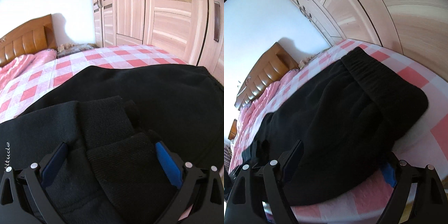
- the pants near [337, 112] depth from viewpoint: 15 cm
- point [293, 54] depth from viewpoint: 153 cm
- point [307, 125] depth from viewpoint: 19 cm
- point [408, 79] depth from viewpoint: 14 cm
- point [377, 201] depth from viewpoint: 7 cm
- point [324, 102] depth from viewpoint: 17 cm
